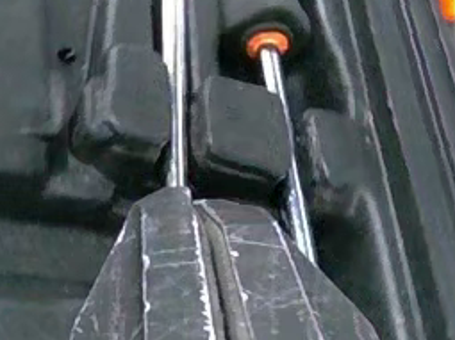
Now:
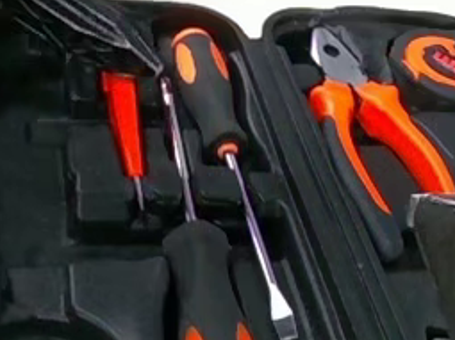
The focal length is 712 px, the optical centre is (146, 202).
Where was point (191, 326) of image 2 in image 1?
out of view
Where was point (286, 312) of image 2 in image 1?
out of view
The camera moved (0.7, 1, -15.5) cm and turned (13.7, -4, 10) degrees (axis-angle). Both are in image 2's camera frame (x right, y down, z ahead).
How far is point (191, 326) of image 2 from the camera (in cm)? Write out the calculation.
Same point in image 1: out of view, so can't triangulate
Estimated depth ≈ 21.2 cm
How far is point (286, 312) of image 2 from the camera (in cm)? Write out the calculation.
Same point in image 1: out of view, so can't triangulate
Estimated depth ≈ 22.6 cm
